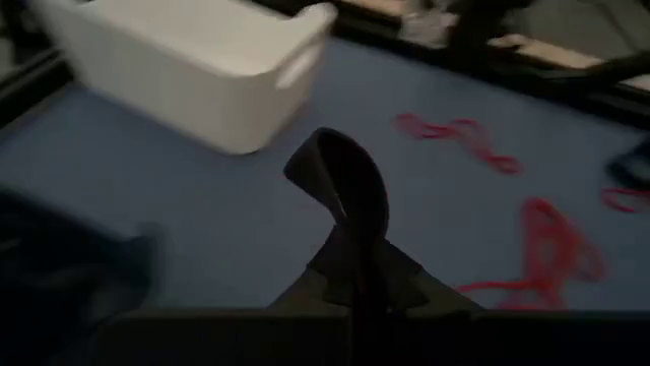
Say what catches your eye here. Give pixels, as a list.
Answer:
- black rubber band (345,182)

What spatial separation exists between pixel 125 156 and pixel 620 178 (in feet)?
1.538

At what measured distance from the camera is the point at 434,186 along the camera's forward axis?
0.935 feet

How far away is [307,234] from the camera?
23.3 cm

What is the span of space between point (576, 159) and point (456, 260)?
218 millimetres

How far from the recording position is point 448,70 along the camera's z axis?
1.372 ft

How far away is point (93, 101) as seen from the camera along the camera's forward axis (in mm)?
276

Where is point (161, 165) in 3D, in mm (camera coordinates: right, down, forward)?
(-125, -16, 248)

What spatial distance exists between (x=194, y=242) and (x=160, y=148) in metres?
0.090

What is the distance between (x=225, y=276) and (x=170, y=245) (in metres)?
0.042

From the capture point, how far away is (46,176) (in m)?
0.224

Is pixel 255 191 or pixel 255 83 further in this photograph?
pixel 255 191

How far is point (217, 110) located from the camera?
0.229 meters

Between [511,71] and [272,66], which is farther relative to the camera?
[511,71]

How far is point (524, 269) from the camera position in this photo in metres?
0.247

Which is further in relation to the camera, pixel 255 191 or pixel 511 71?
pixel 511 71

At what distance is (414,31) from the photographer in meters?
0.420

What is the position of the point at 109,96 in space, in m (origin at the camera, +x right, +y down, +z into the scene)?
(-0.187, -0.077, 0.279)
